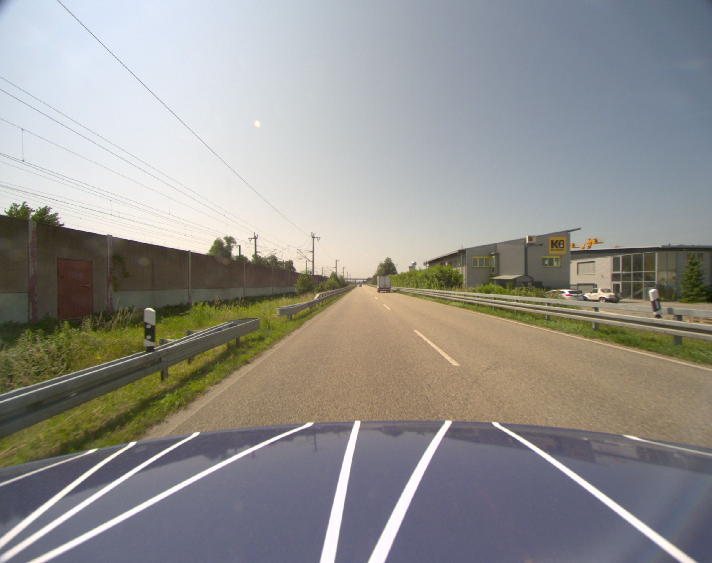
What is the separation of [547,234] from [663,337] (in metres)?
31.7

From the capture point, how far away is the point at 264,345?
7.43 m

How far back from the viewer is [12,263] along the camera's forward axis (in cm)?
787

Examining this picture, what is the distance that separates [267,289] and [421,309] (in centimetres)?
1837

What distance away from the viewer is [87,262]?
32.7 ft

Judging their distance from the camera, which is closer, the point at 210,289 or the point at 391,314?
the point at 391,314

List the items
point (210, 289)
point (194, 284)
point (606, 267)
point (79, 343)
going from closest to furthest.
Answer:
point (79, 343) → point (194, 284) → point (210, 289) → point (606, 267)

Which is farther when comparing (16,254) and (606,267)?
(606,267)

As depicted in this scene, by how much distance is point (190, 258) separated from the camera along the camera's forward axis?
15907mm

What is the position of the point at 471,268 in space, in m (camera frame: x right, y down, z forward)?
(13.88, -1.49, 32.06)

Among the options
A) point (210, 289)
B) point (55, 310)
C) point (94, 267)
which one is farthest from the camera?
point (210, 289)

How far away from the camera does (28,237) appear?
823 cm

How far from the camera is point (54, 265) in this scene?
8925 millimetres

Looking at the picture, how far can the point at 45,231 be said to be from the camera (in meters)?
8.69

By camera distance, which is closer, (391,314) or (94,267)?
(94,267)

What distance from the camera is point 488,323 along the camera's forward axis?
406 inches

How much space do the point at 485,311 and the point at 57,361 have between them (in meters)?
15.1

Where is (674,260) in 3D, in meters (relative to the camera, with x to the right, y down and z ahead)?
(38.27, -2.55, 32.05)

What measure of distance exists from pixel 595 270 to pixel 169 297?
5192cm

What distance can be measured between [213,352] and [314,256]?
53.4 m

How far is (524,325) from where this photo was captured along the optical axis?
968 cm

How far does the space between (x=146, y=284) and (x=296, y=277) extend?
2906 centimetres

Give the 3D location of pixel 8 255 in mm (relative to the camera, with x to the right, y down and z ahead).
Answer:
(-9930, -742, 7766)
